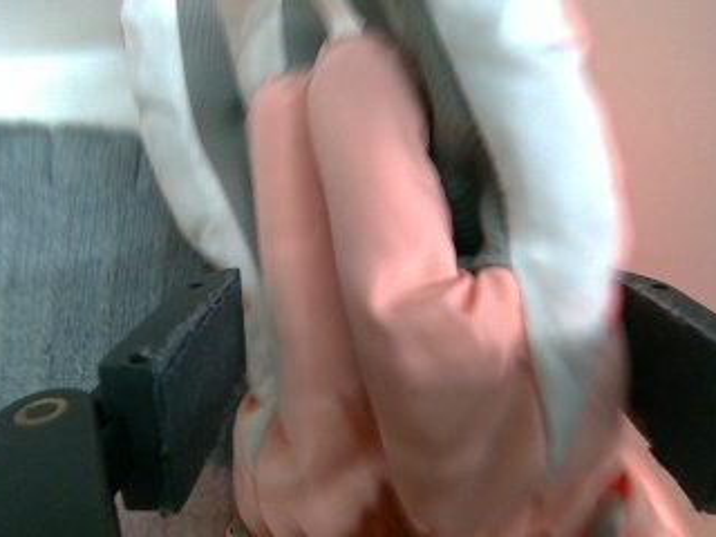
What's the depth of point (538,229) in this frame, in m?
Roughly 0.083 meters.
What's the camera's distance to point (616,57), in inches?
I'd estimate 10.1 inches.
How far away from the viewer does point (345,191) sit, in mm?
84 millimeters, roughly.
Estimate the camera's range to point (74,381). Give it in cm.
14.7 centimeters, roughly.
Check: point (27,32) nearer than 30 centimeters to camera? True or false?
true
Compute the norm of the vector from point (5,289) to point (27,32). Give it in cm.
approx 8.7 centimeters
